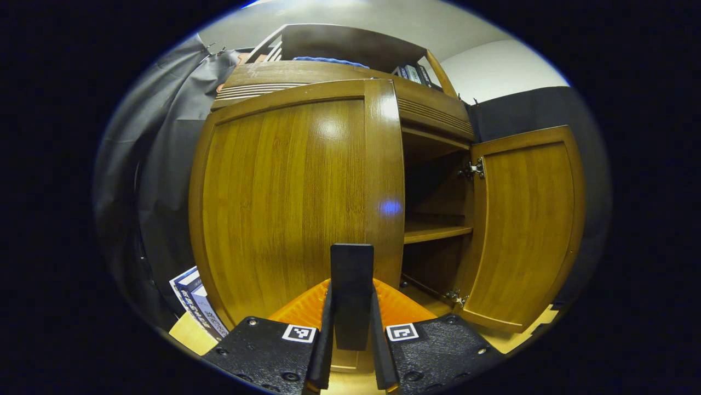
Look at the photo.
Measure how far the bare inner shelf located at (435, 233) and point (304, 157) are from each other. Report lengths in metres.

0.284 m

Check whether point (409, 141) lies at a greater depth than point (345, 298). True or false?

True

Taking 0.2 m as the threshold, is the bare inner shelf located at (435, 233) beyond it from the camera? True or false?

True

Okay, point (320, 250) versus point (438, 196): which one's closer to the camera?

Point (320, 250)

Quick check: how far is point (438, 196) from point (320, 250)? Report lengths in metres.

0.417 m

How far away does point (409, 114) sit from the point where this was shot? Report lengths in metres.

0.260 m

